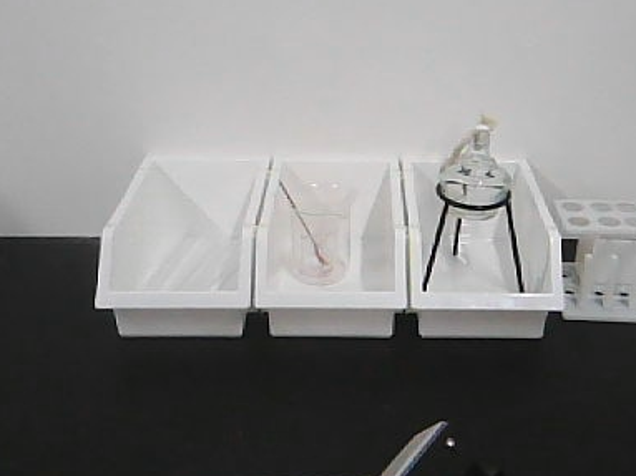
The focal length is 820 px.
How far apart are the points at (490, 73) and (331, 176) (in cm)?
22.6
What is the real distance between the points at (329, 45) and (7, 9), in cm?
37.2
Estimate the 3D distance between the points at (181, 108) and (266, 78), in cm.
10.9
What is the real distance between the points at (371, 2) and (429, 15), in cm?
6.8
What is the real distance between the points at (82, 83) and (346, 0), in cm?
32.6
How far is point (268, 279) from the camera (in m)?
0.963
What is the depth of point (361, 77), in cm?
96.4
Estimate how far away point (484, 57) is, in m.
0.949
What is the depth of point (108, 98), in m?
0.974
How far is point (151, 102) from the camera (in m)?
0.974
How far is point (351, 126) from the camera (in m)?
0.995
